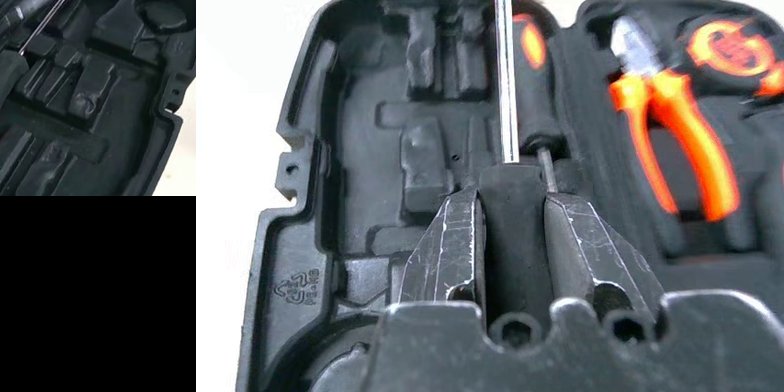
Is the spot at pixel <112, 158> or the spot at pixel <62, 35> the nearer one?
The spot at pixel <112, 158>
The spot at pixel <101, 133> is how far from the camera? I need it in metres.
0.231 meters
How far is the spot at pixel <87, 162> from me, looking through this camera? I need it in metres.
0.217 meters
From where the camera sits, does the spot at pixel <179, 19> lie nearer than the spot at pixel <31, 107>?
No
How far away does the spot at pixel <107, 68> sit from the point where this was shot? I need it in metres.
0.245 meters
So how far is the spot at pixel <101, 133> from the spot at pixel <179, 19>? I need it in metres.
0.128 meters
